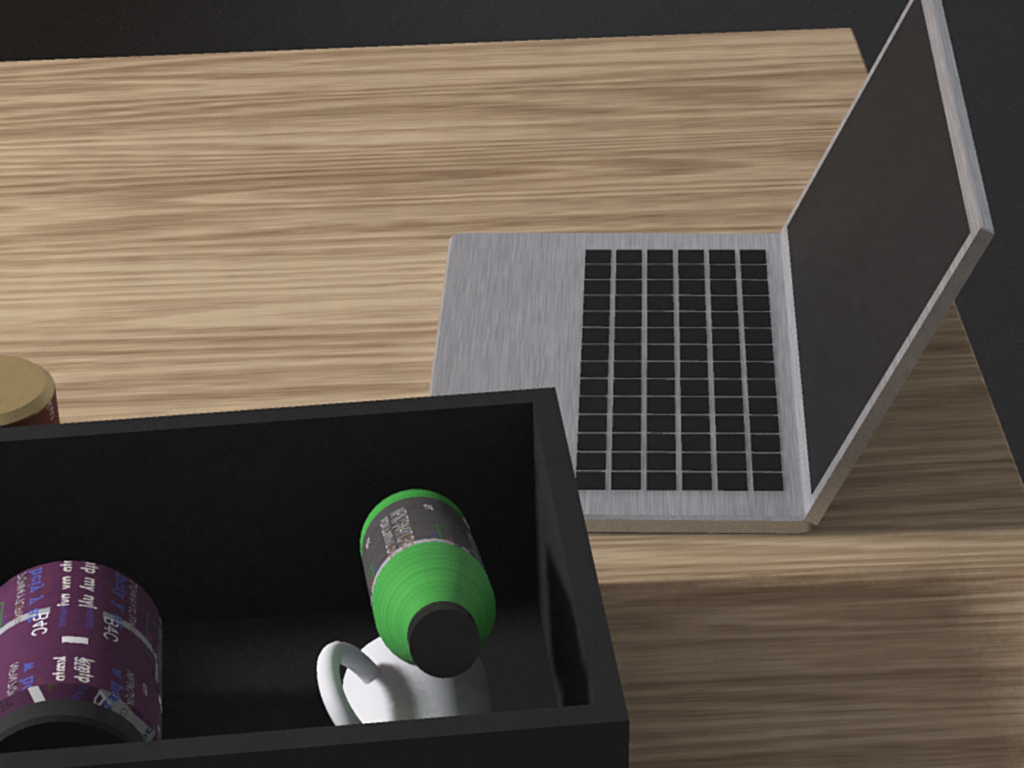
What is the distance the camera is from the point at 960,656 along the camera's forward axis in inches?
51.73

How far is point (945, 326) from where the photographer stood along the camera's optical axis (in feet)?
5.195

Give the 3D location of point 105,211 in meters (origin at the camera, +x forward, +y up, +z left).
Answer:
(1.731, 0.112, 0.264)

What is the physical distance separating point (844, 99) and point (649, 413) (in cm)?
44.6

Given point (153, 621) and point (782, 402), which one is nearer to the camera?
point (153, 621)

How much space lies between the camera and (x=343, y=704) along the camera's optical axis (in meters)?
1.153

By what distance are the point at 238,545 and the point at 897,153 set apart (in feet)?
1.435

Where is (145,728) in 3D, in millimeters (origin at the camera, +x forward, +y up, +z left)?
(1184, -153, 163)

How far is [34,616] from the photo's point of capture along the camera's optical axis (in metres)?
1.213

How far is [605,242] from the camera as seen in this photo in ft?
5.432

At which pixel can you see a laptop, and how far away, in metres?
(739, 323), 1.568 metres

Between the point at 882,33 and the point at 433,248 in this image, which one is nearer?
the point at 433,248

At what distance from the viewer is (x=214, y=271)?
1660 mm

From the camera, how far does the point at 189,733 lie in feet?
4.173

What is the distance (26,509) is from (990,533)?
500mm

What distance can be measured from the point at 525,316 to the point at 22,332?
11.94 inches

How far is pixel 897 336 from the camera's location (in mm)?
1361
